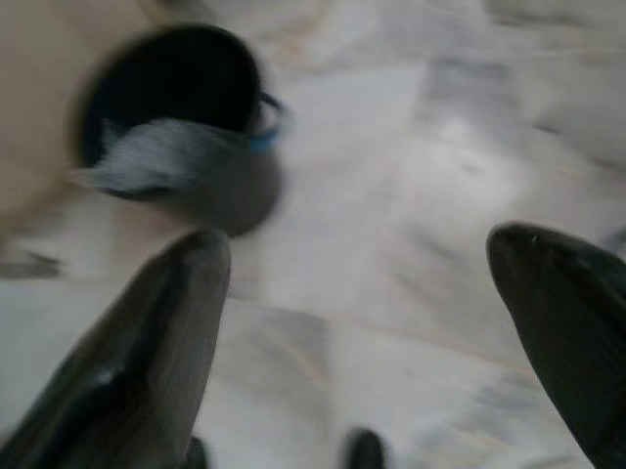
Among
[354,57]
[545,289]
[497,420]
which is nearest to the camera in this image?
[545,289]

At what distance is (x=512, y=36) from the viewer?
2.791ft

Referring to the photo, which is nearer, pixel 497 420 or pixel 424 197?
pixel 497 420

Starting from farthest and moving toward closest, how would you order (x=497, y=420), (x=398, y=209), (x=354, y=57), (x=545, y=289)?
(x=354, y=57)
(x=398, y=209)
(x=497, y=420)
(x=545, y=289)

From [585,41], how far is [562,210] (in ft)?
1.224

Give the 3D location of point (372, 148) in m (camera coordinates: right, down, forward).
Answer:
(0.124, -0.166, 0.809)

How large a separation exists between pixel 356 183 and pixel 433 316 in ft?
0.959

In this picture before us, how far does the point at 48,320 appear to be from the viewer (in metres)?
0.809

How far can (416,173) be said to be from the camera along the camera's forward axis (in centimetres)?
78.5

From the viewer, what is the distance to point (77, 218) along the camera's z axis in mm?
863

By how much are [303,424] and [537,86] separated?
0.797 meters

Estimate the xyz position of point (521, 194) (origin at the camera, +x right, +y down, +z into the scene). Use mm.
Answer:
(410, -68, 772)

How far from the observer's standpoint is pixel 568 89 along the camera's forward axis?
2.664ft

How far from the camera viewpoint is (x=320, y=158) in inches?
32.26

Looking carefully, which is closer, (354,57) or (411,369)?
(411,369)

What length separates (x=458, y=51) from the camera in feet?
2.798

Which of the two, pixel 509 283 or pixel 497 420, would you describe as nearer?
pixel 509 283

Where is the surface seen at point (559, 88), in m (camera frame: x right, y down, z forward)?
(0.511, -0.291, 0.814)

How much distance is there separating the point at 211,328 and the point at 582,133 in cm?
93.3

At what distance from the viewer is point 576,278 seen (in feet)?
0.223

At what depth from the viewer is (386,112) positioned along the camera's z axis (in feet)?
2.718

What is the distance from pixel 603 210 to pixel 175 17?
1068 millimetres

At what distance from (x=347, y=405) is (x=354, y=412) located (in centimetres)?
1.5
